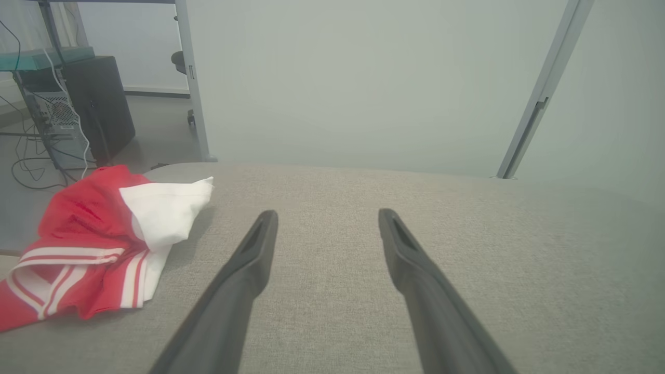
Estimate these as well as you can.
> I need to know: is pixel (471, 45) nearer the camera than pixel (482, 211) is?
No.
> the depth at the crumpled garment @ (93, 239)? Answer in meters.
Approximately 0.236 metres.
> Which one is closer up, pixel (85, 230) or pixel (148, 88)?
Pixel (85, 230).
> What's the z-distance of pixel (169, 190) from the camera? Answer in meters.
Approximately 0.260 metres.
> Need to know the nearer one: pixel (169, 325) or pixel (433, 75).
Pixel (169, 325).
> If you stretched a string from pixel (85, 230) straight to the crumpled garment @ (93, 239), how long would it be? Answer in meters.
Approximately 0.011 metres.
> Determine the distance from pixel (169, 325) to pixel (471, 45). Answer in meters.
Approximately 0.845 metres.
